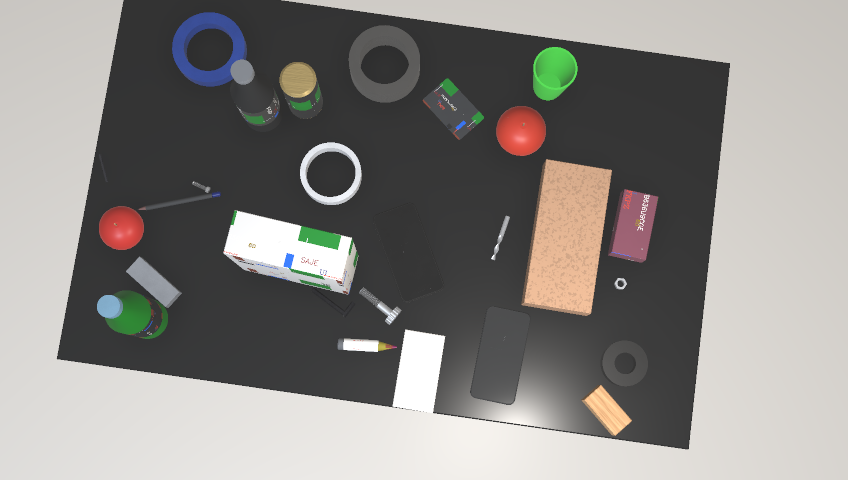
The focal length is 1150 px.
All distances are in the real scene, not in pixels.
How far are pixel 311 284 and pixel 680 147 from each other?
60.5 centimetres

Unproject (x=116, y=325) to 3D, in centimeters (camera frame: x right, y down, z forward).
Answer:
(-41.9, 11.7, 157.1)

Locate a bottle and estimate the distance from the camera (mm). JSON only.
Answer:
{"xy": [133, 314], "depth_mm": 1566}

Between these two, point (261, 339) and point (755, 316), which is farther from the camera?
point (755, 316)

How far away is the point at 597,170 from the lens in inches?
67.92

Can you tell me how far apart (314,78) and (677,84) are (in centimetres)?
57.0

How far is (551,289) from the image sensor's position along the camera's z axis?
1.699 m

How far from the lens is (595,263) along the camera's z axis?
5.595ft

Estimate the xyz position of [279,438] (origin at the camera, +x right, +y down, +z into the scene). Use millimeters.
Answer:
(-295, 405, 2352)

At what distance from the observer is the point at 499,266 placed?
1.751 meters

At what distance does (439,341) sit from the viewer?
170.3cm

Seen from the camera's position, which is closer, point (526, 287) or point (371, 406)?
point (526, 287)

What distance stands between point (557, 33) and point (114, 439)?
1259 millimetres

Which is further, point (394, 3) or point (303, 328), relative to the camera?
point (394, 3)

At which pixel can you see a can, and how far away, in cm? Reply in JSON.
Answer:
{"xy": [301, 90], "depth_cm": 164.8}

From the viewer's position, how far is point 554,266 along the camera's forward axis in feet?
5.591

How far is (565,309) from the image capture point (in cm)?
169.8

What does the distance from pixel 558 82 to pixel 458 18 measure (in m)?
0.743

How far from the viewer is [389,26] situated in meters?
1.752
